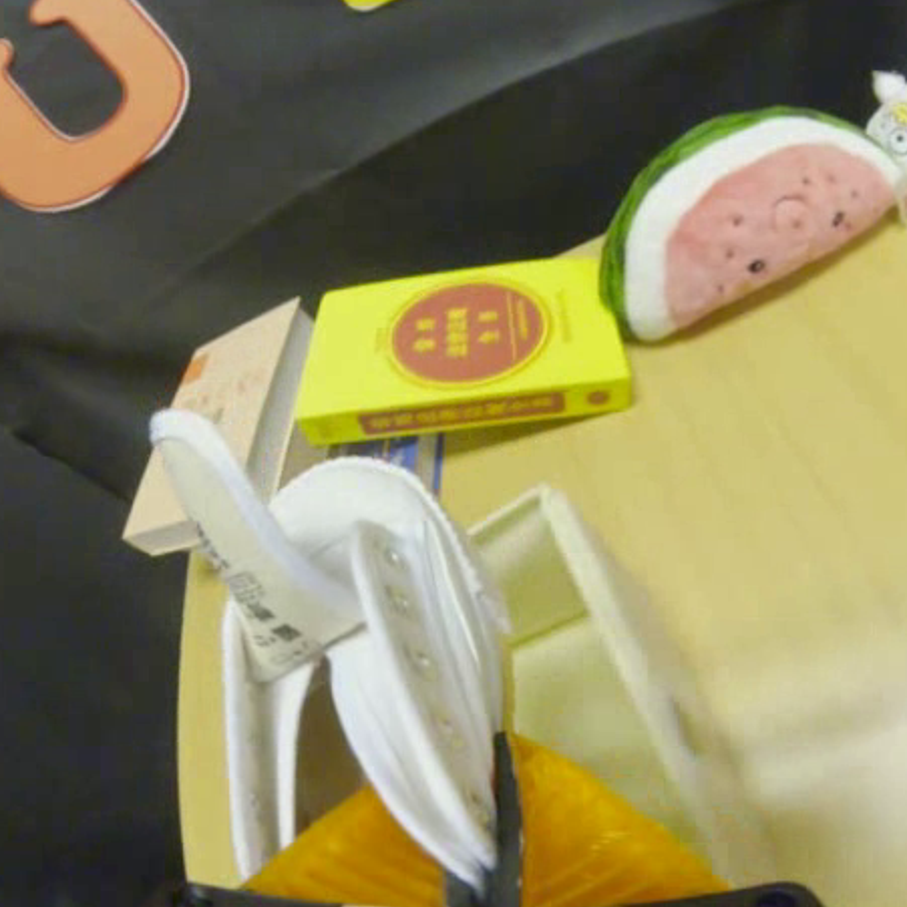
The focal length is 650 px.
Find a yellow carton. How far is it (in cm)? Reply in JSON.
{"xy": [473, 346], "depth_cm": 51.9}
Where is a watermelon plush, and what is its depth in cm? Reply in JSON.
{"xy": [777, 182], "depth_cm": 43.8}
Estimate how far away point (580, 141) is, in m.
0.668
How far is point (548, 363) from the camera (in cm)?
50.0
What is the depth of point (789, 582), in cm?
37.4
